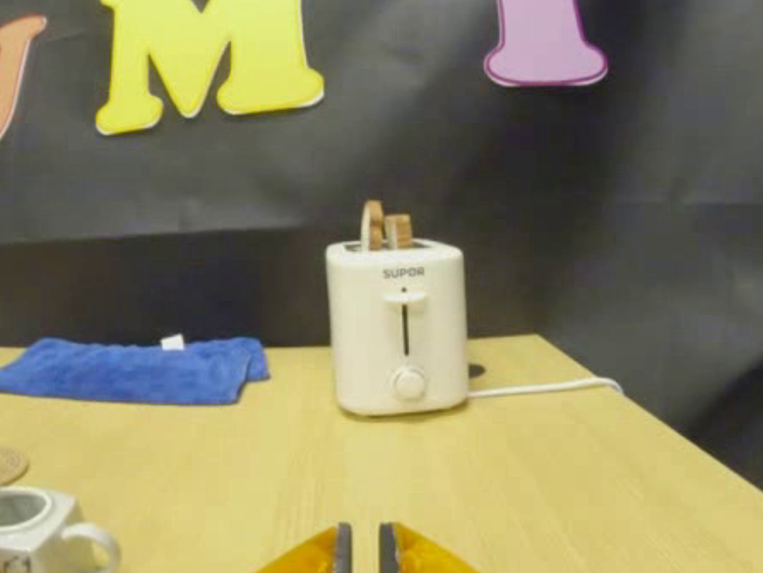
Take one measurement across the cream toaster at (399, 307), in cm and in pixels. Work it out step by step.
Real span ~ 12.4 cm
Edge pixels: (329, 313), (466, 302)
Span in pixels = sqrt((466 - 329)**2 + (313 - 302)**2) = 137 px
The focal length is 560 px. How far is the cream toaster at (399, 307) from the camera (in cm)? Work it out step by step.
Distance from the camera = focal length * real span / span in pixels = 560 * 12.4 / 137 = 50.7 cm
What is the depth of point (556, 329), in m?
0.76
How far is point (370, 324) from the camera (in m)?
0.50
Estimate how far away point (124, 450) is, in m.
0.45
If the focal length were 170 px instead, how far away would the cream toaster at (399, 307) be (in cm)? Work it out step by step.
Distance from the camera = focal length * real span / span in pixels = 170 * 12.4 / 137 = 15.4 cm
